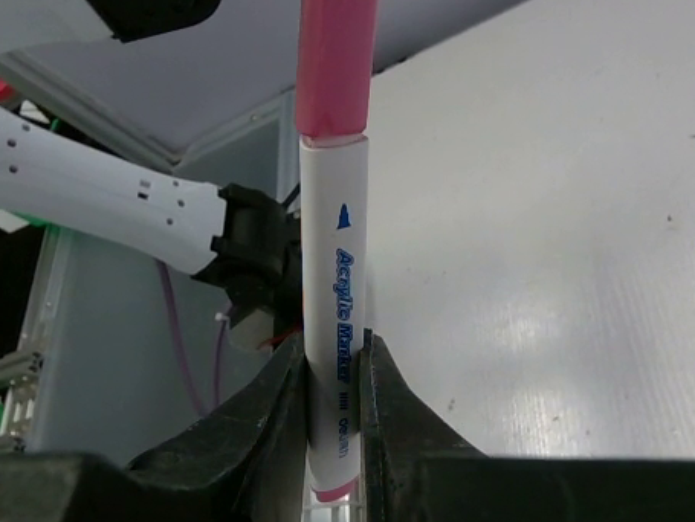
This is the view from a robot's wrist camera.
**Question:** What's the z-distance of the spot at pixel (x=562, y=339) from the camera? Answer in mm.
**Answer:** Approximately 451 millimetres.

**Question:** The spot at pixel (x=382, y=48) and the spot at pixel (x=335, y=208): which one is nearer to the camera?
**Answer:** The spot at pixel (x=335, y=208).

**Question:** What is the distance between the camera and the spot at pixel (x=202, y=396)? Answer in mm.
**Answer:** Approximately 642 millimetres.

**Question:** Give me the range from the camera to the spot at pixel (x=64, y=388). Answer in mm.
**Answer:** Approximately 798 millimetres.

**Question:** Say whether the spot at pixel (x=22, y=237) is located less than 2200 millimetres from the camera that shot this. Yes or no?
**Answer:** Yes.

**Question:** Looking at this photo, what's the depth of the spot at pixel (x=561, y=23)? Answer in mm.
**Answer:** Approximately 575 millimetres.

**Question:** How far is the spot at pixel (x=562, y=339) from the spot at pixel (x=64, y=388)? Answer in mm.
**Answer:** Approximately 651 millimetres.

